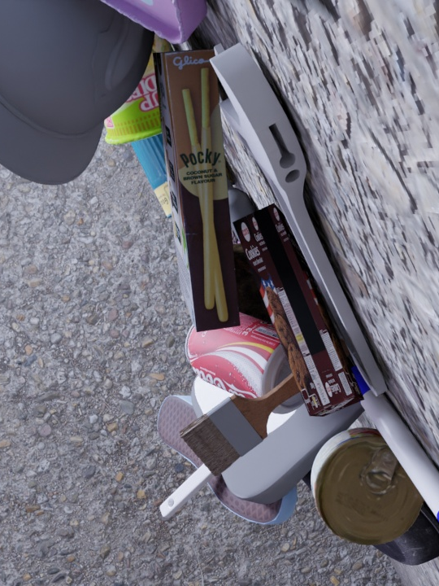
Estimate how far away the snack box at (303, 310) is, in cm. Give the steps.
Opposite edges: (256, 210), (337, 411)
Actual span parallel to the image plane ≈ 14.9 cm
Span in pixels = √((337 − 256)² + (411 − 210)²) = 217 px
Focal length ≈ 750 px
Distance from the camera = focal length × actual span / span in pixels = 750 × 14.9 / 217 = 51.5 cm
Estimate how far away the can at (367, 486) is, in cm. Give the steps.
Opposite edges: (329, 439), (394, 539)
Actual span parallel to the image plane ≈ 9.5 cm
Span in pixels = √((394 − 329)² + (539 − 439)²) = 119 px
Distance from the camera = focal length × actual span / span in pixels = 750 × 9.5 / 119 = 59.9 cm
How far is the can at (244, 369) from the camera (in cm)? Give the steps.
Opposite edges: (239, 313), (279, 414)
Actual span parallel to the image plane ≈ 8.7 cm
Span in pixels = √((279 − 239)² + (414 − 313)²) = 109 px
Distance from the camera = focal length × actual span / span in pixels = 750 × 8.7 / 109 = 59.9 cm
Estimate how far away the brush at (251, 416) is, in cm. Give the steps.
Opposite edges: (202, 461), (305, 378)
Actual span parallel to the image plane ≈ 9.6 cm
Span in pixels = √((305 − 202)² + (461 − 378)²) = 132 px
Distance from the camera = focal length × actual span / span in pixels = 750 × 9.6 / 132 = 54.5 cm
